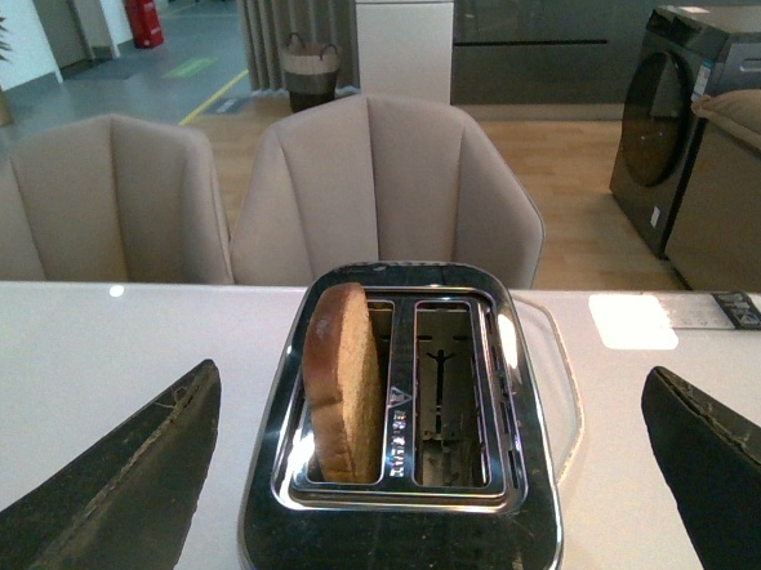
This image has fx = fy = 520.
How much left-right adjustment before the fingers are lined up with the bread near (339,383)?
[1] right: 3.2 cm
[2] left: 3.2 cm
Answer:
[2] left: 3.2 cm
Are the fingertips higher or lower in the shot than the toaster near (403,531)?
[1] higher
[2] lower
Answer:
[1] higher
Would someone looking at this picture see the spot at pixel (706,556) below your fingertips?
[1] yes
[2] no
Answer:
[1] yes
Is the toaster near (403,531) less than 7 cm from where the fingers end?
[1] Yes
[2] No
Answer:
[2] No
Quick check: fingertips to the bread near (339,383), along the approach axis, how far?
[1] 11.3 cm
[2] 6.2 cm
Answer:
[1] 11.3 cm
